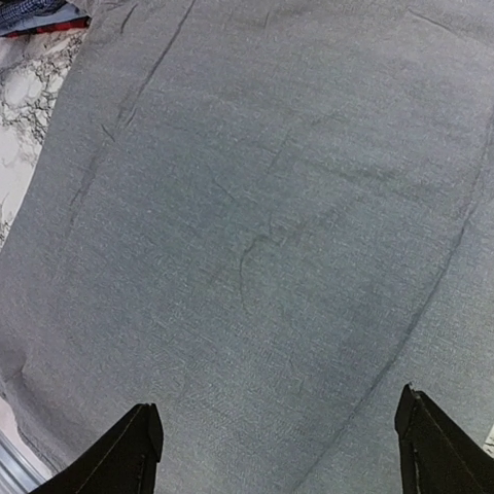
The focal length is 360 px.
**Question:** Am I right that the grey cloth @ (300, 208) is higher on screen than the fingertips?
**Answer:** yes

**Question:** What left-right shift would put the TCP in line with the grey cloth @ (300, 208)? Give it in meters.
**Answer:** 0.020 m to the right

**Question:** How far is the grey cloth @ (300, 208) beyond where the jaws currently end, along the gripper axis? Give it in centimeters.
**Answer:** ~14.3 cm

